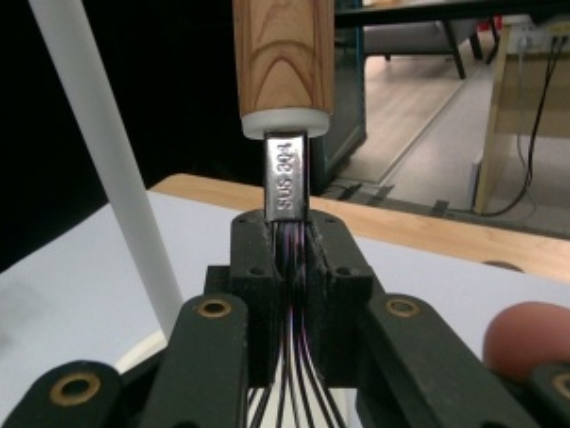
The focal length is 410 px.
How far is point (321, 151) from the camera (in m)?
1.967
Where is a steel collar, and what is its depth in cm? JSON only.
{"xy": [287, 178], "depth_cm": 9.8}
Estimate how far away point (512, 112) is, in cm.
135.9
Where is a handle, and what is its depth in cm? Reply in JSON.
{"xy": [284, 57], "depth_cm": 9.5}
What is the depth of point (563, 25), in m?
1.129
